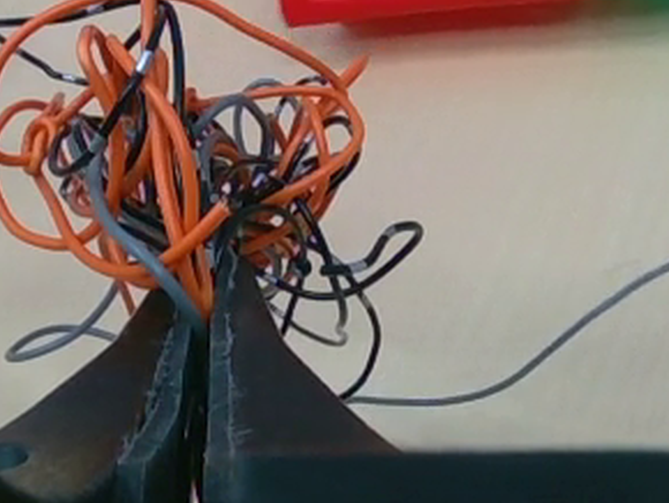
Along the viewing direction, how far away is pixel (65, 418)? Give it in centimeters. 8.5 centimetres
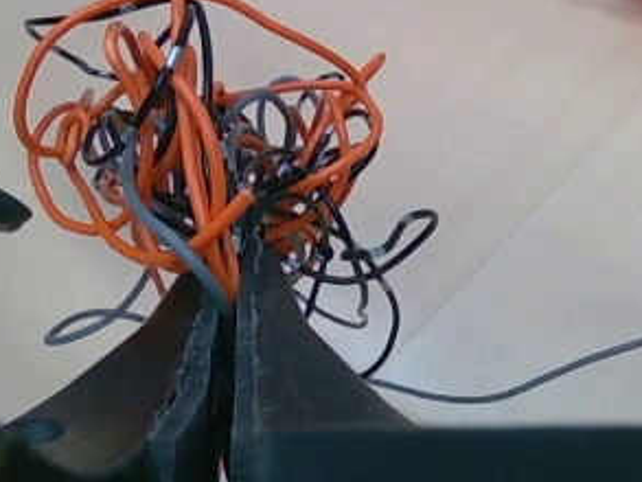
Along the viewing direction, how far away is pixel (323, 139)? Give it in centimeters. 15.2 centimetres
